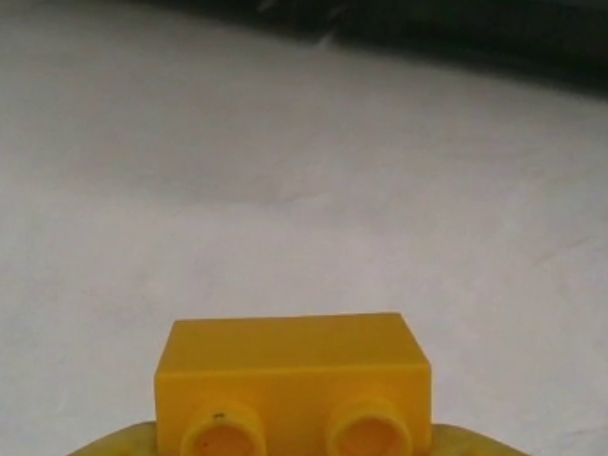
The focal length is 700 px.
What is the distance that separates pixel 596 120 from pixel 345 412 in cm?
16.0

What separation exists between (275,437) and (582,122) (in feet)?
0.529

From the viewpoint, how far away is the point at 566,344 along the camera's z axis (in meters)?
0.206

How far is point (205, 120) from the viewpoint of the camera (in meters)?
0.190

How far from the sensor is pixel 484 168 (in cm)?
20.1

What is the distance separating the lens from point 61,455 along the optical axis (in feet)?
0.614

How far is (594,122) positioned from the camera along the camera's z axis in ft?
0.675

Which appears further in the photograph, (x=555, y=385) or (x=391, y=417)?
(x=555, y=385)

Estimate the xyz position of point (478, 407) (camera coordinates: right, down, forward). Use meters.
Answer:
(0.050, 0.051, 0.203)

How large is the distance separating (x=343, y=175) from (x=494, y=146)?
0.045 metres

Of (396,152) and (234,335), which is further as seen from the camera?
(396,152)

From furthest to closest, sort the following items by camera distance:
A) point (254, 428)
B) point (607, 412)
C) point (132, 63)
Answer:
point (607, 412) > point (132, 63) > point (254, 428)

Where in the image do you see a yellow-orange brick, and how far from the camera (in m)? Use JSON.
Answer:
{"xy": [289, 446], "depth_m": 0.080}

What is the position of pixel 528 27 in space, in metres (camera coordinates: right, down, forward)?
(0.052, -0.047, 0.161)

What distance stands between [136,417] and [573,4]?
0.150m

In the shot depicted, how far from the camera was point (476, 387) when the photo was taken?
203mm

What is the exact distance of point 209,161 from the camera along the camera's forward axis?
19.1 cm

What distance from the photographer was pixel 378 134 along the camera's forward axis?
0.646 feet
